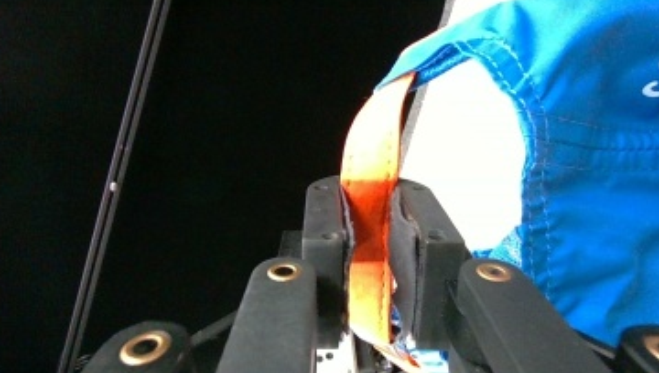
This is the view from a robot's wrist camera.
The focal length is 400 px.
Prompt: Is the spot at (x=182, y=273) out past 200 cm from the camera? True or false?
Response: false

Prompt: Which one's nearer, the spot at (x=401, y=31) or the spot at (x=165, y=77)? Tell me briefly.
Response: The spot at (x=165, y=77) is closer to the camera.

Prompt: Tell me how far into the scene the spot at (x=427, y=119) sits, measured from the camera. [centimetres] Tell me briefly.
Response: Somewhere near 61 cm.

